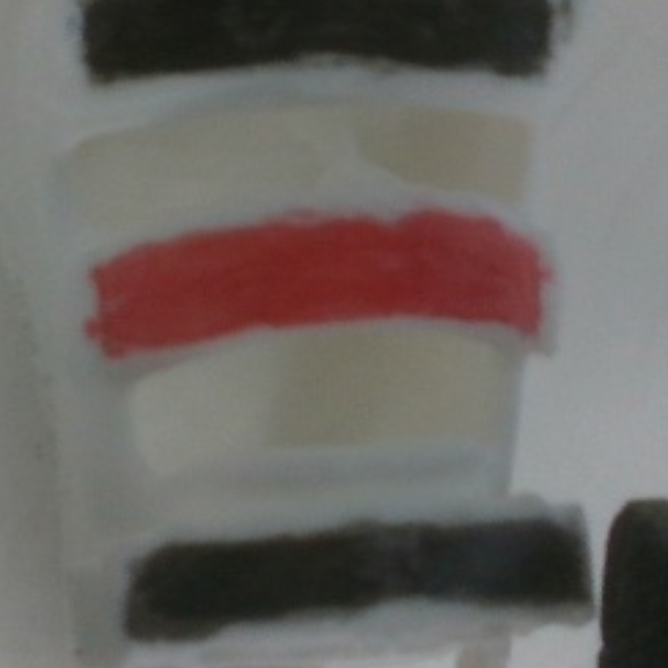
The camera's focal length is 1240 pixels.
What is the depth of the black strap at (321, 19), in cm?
10.8
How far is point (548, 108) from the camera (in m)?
0.135
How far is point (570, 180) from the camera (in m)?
0.139
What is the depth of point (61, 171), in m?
0.107
